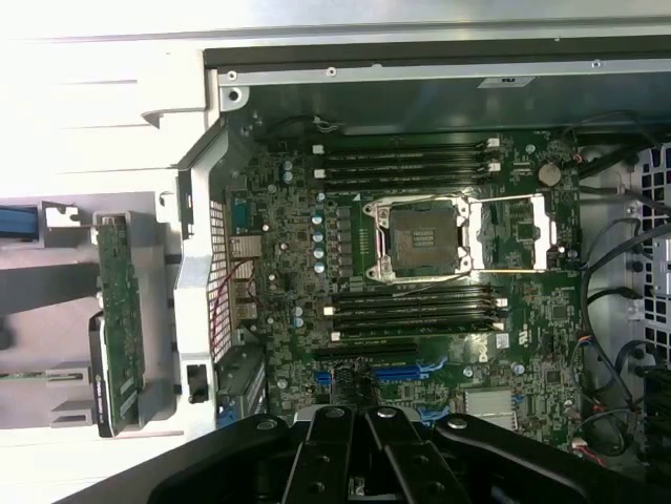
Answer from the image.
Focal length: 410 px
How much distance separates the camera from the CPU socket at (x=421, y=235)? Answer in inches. 14.1 in.
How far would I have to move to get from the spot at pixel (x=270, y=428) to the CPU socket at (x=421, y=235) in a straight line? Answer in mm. 281 mm.
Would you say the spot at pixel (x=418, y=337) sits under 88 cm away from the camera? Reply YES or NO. YES.
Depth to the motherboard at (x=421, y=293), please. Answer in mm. 360 mm.
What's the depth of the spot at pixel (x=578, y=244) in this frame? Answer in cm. 36.5 cm.
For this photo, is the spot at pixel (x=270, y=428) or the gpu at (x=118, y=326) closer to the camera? The spot at pixel (x=270, y=428).
